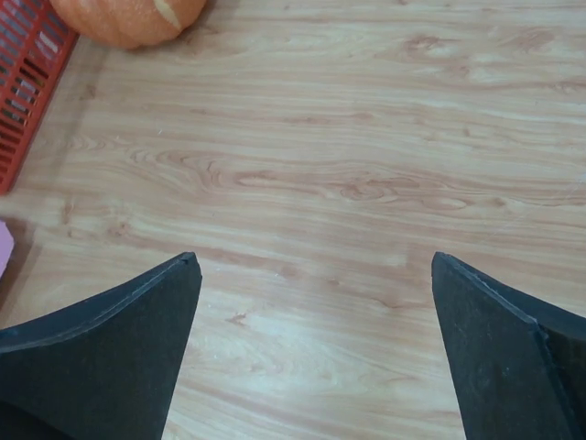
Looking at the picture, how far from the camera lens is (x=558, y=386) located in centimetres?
6.9

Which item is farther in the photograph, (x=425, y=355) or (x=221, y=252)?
(x=221, y=252)

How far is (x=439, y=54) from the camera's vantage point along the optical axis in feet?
1.443

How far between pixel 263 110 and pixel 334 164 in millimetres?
120

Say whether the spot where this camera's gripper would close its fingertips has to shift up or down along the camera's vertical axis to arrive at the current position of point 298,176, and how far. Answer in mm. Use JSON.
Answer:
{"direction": "up", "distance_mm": 67}

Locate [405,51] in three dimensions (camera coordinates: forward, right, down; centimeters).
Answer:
(45.2, 13.2, -19.8)

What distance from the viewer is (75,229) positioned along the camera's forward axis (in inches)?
20.27

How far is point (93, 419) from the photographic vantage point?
0.084 m

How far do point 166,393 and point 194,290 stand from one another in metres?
0.038

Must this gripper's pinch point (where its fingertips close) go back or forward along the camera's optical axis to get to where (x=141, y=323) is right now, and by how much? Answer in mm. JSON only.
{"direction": "back", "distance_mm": 45}

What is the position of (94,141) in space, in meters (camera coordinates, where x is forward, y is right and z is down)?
(0.547, -0.269, -0.107)

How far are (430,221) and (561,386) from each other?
0.338 metres

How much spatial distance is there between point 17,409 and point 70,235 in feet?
1.673

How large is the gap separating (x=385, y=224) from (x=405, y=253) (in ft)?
0.119

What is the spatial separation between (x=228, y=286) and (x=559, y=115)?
39.0 centimetres

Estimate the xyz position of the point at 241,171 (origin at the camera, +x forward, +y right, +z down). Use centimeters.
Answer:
(46.9, -6.0, -5.7)

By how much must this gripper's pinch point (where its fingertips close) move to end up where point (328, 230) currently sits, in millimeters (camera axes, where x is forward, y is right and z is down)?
(271, 36, -6)

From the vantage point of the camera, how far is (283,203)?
0.443m

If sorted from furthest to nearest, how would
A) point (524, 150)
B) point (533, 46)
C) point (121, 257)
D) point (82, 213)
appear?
1. point (82, 213)
2. point (121, 257)
3. point (533, 46)
4. point (524, 150)

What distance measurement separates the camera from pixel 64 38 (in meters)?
0.590

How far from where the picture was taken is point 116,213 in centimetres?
50.4

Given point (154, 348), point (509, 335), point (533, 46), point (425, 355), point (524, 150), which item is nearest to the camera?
point (509, 335)

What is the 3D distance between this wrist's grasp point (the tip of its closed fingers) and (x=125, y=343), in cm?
6.9

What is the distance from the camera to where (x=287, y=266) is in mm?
422

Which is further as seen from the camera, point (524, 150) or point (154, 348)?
point (524, 150)

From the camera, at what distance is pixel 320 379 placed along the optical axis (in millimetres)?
381

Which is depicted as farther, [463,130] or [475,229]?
[463,130]
